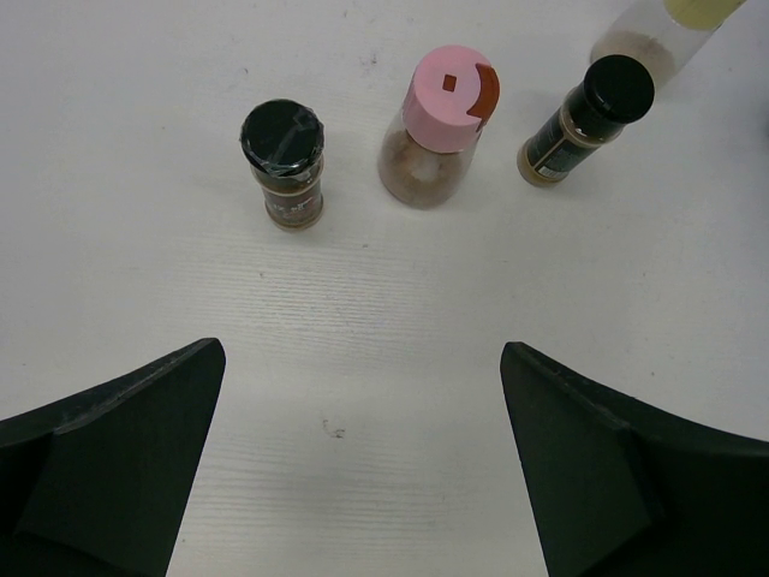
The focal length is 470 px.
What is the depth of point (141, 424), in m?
0.099
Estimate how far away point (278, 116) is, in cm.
23.0
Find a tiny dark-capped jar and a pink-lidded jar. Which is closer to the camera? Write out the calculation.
Tiny dark-capped jar: at (281, 135), depth ≈ 22.8 cm
Pink-lidded jar: at (430, 138), depth ≈ 25.5 cm
Compare the depths: 22.8 < 25.5
Closer: tiny dark-capped jar
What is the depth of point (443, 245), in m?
0.338
